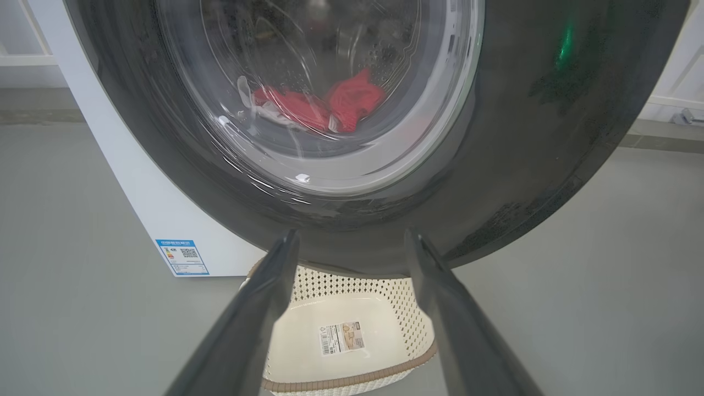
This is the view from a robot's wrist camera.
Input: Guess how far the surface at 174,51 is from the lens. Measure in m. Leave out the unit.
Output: 0.288
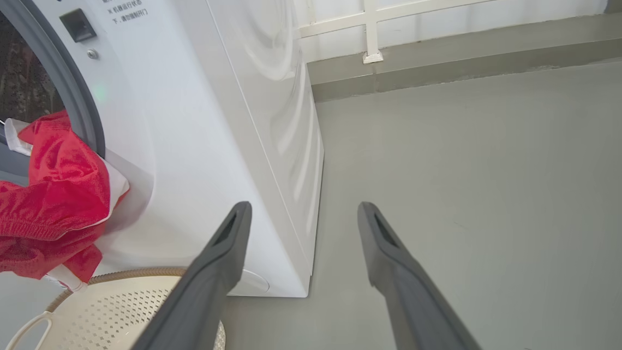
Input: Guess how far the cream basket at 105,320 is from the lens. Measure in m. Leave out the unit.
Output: 0.471
